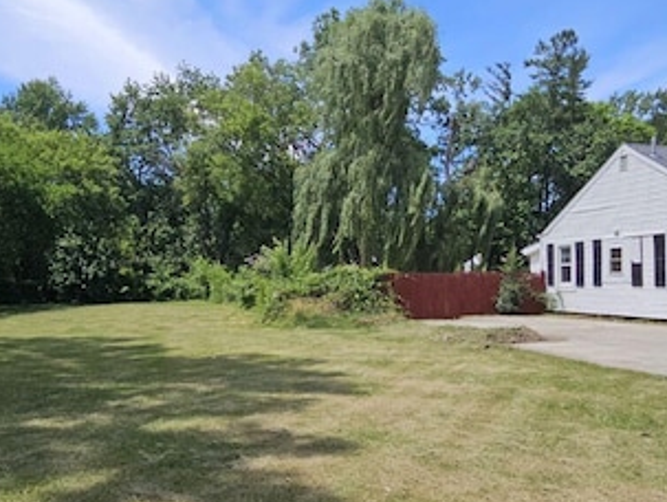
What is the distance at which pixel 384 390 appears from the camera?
23.5 ft

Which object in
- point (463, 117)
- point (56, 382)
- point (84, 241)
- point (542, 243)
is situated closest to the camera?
point (56, 382)

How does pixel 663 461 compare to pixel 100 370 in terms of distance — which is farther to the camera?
pixel 100 370

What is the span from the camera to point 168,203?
3560cm

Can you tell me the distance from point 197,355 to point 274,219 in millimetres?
22312

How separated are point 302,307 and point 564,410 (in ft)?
35.8

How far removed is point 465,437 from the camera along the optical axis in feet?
17.2

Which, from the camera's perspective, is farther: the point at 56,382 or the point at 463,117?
the point at 463,117

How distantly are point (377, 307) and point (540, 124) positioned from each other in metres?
21.7

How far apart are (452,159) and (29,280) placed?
74.1ft

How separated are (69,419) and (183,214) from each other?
29617 mm

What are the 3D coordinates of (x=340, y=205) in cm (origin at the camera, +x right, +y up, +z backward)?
(16, 145, -2232)

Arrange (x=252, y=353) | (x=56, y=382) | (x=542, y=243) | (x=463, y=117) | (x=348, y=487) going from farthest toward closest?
(x=463, y=117)
(x=542, y=243)
(x=252, y=353)
(x=56, y=382)
(x=348, y=487)

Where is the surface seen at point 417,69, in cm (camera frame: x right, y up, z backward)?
(249, 549, -2101)

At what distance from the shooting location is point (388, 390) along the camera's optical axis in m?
7.16

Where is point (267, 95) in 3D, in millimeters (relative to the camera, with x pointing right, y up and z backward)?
(-3101, 7048, -31095)

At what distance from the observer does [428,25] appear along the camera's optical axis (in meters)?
21.0

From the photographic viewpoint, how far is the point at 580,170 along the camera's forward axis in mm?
33619

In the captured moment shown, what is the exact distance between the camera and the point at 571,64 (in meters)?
40.3

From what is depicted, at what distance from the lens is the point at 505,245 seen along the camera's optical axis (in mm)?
31918

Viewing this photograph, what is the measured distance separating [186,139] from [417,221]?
748 inches

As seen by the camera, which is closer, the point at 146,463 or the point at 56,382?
the point at 146,463

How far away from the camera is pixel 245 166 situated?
31042 mm
